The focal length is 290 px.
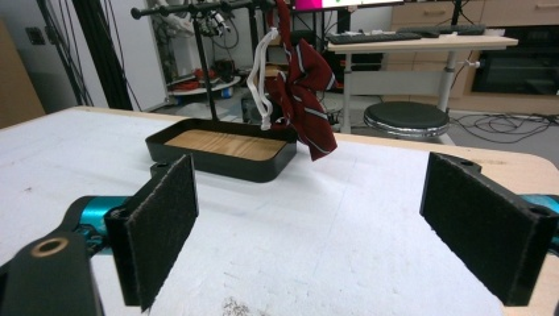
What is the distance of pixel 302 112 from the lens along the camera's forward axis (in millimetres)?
323

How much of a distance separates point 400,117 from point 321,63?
886 mm

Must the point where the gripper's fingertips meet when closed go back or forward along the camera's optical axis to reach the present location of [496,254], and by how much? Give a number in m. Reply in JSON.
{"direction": "back", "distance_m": 0.041}

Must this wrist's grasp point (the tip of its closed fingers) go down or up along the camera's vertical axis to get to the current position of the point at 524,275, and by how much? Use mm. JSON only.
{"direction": "down", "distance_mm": 19}

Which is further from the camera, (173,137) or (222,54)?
(222,54)

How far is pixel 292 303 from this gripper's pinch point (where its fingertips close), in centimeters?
12.9

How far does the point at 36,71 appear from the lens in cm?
201.0

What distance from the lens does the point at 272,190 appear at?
0.32 metres

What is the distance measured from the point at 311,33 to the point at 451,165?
122.52 inches

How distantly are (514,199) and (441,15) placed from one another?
2.59m

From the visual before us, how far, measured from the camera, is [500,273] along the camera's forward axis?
2.77 inches

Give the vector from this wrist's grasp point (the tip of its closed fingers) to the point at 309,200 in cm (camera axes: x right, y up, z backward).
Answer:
(2.3, -3.5, -18.6)

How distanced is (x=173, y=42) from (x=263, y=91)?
3119 millimetres

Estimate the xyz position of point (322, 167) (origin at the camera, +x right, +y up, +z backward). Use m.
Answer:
(0.055, -0.011, -0.360)

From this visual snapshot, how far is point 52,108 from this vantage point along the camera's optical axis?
2134mm

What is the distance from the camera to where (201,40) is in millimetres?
395

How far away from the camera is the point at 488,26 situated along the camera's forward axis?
2.04 meters

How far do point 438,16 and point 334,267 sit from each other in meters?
2.50

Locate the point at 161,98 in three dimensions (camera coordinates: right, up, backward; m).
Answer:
(-1.070, 0.557, -2.609)

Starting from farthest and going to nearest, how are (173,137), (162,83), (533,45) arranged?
(162,83), (533,45), (173,137)

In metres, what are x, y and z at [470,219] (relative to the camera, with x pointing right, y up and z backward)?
(0.054, -0.017, -0.079)

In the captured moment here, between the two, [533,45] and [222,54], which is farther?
[222,54]

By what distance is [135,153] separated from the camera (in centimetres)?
42.6

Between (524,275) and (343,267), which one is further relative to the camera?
(343,267)

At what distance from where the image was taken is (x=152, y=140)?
0.40m

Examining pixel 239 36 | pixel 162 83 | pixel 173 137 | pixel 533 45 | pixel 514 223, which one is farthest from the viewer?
pixel 239 36

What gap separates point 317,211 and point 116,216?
0.770 feet
